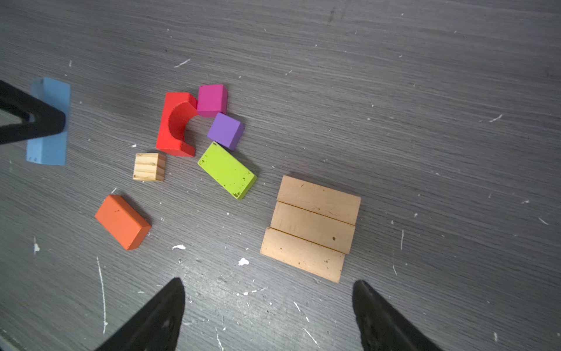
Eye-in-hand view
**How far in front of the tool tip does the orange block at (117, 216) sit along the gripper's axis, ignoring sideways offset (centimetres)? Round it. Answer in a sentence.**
For the fingertips to be even with the orange block at (117, 216), the arm must advance 12 centimetres.

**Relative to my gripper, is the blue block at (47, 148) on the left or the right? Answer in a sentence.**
With respect to the fingers, the blue block at (47, 148) is located on the left.

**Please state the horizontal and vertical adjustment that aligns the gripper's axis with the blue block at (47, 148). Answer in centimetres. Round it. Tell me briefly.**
Move the gripper 17 centimetres left and 4 centimetres up.

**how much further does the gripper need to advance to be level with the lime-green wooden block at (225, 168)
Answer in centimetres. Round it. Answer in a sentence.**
The remaining forward travel before the fingers are even with the lime-green wooden block at (225, 168) is 13 centimetres.

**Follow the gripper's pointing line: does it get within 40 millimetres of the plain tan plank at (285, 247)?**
no

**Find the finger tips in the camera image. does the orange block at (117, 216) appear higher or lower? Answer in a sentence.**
In the camera image, the orange block at (117, 216) appears higher than the finger tips.

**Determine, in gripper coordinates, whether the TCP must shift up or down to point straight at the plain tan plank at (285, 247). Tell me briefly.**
It's down.

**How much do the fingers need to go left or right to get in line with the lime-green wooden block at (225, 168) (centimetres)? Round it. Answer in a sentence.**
The horizontal offset in the image from the tool tip to the lime-green wooden block at (225, 168) is 4 centimetres left.

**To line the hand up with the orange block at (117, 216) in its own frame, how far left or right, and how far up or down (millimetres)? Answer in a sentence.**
It's 168 millimetres left and 49 millimetres down in the gripper's frame.

